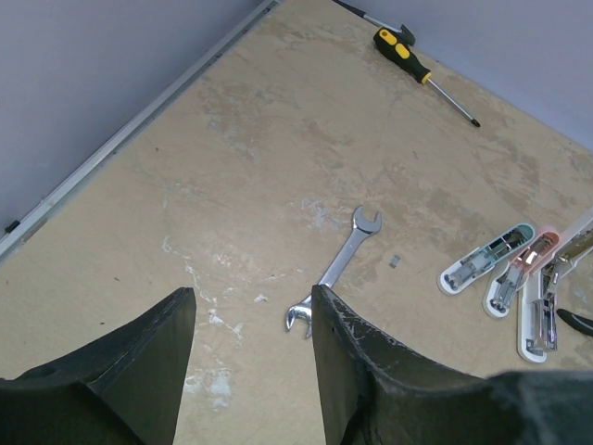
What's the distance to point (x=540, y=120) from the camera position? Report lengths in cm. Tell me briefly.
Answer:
From the viewpoint of this photo, point (x=540, y=120) is 61.1 cm away.
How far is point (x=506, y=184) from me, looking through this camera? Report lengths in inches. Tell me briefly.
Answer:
The distance between the lens and point (x=506, y=184) is 21.2 in.
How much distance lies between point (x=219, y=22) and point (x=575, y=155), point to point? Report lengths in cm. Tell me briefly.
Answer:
The distance of point (x=219, y=22) from point (x=575, y=155) is about 54.8 cm.
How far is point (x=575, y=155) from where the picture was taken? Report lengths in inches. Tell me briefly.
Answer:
From where the picture was taken, point (x=575, y=155) is about 23.4 in away.
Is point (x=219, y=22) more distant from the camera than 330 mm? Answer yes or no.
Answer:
yes
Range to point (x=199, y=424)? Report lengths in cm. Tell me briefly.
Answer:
In camera coordinates, point (x=199, y=424) has a depth of 33.4 cm.
